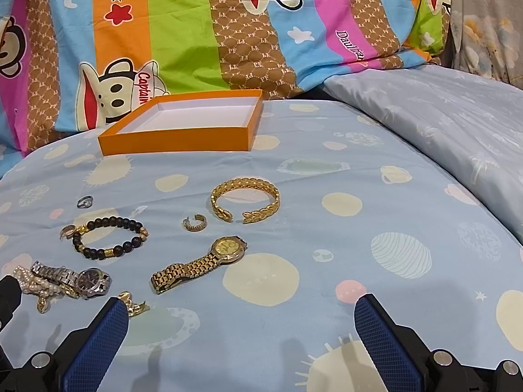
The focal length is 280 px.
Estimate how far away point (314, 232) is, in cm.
20.8
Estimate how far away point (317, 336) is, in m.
0.144
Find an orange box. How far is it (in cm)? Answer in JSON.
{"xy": [176, 140], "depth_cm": 32.0}
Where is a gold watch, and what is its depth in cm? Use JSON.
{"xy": [201, 264], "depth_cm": 19.1}
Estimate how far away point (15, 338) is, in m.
0.144
